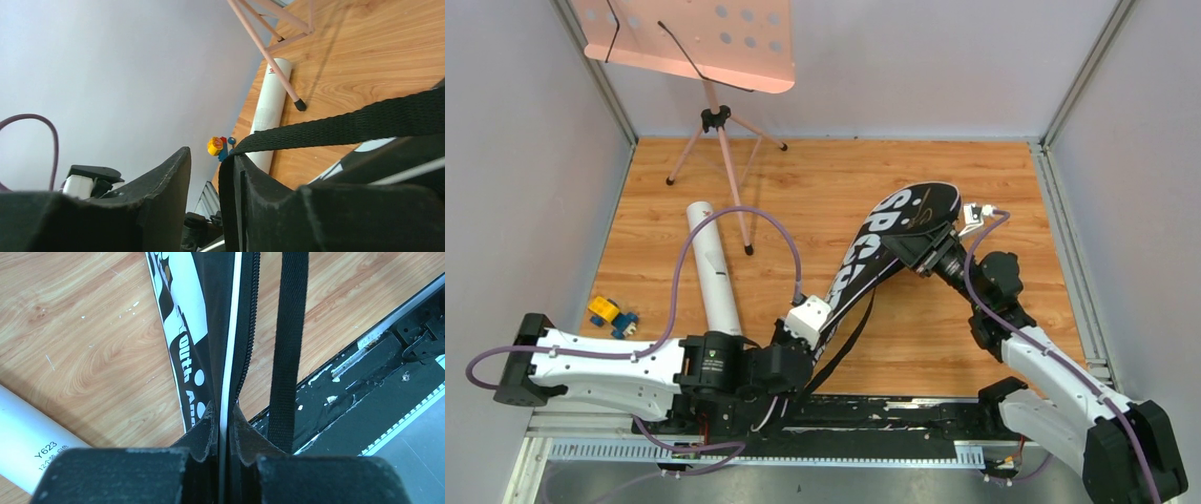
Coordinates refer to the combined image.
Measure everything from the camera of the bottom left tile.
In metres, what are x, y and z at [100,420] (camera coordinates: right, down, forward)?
(-0.160, 0.051, 0.285)

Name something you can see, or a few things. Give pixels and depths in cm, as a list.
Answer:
- zipper (251, 331): 10.6 cm

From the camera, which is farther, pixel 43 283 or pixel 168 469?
pixel 43 283

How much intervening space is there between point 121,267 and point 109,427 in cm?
21.0

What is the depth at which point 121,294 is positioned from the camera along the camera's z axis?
0.30 m

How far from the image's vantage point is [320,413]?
29.9cm

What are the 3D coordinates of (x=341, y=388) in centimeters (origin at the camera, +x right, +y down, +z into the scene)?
(15.4, 1.1, 30.3)

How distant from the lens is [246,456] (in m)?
0.07

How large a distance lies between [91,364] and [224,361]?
0.25 meters

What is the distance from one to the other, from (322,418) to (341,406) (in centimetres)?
3.2

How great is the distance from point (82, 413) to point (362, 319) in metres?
0.39

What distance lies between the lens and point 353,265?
31.5 centimetres

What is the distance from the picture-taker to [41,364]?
0.29 m

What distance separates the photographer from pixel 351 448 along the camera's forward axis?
0.30m

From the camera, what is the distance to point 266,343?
30.2cm

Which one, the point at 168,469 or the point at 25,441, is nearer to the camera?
the point at 168,469

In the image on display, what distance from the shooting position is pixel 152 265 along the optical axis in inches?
10.98

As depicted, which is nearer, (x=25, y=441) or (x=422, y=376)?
(x=25, y=441)
